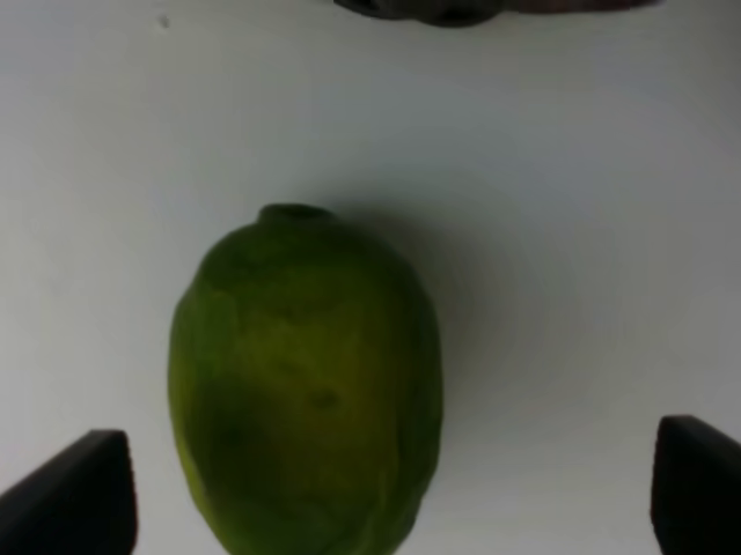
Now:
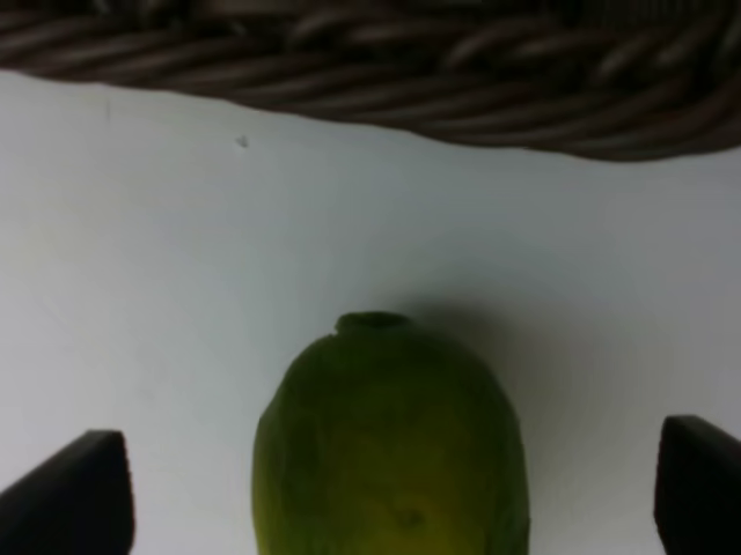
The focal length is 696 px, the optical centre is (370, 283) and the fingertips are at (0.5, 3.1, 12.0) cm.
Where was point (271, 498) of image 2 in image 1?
[186, 378]
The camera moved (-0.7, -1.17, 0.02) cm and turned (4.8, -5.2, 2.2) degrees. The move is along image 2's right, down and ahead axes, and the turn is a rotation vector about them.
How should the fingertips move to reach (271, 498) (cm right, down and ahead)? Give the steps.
Match in image 1: (186, 378)
Lens distortion: small
Without the rotation = (186, 378) rotated by (-4.8, 5.2, -2.2) degrees = (255, 442)
Parallax in y = 442 - 498 = -56 px
Pixels from centre = 442 - 283 = 159 px
Depth = (focal length · move down - pixels from centre · move ahead) / parallax = (696 · (-1.17) - 159 · 0.02) / (-56) = (-814.32 - 3.18) / (-56) = -817.5 / (-56) = 14.6 cm
Right of the camera = (x - centre x) · depth / focal length = (271 - 370) · 14.6 / 696 = -2.1 cm
Down from the camera = (y - centre y) · depth / focal length = (498 - 283) · 14.6 / 696 = 4.5 cm
From the fingertips = (right, down, depth) - fingertips = (-2.1, 4.5, 14.6) - (0.5, 3.1, 12.0) = (-2.6, 1.4, 2.6) cm
If I closed now, would that point be between the fingertips? no
